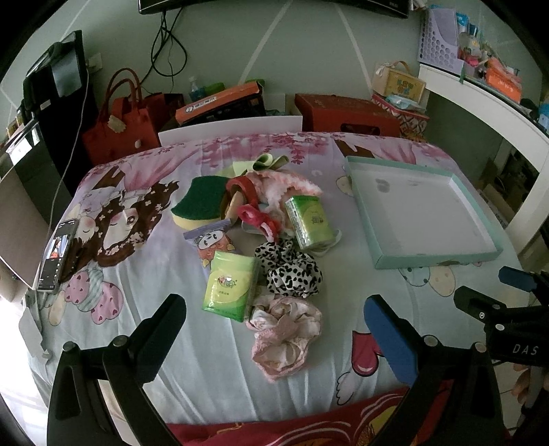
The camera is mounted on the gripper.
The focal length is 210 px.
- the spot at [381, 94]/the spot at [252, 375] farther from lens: The spot at [381, 94]
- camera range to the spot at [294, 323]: 17.9 cm
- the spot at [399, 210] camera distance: 30.7 cm
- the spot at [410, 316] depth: 19.7 cm
